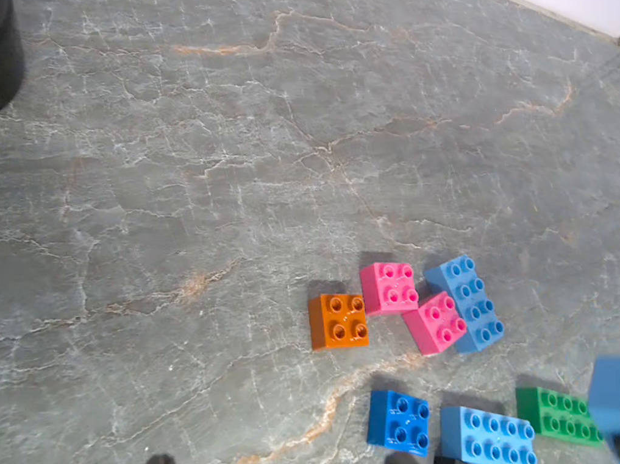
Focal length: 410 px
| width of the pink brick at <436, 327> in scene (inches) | 1.4 |
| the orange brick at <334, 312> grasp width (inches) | 1.4 |
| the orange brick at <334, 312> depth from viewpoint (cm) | 26.0 |
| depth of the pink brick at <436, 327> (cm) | 29.2 |
